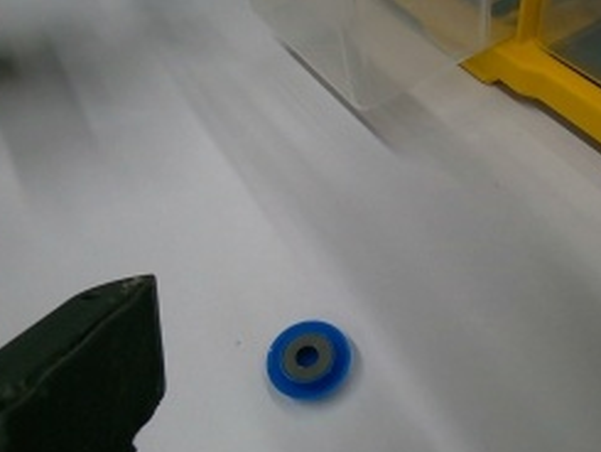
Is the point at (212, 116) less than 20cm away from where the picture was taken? No.
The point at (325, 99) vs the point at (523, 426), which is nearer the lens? The point at (523, 426).
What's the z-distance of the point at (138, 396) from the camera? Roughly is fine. 8cm.
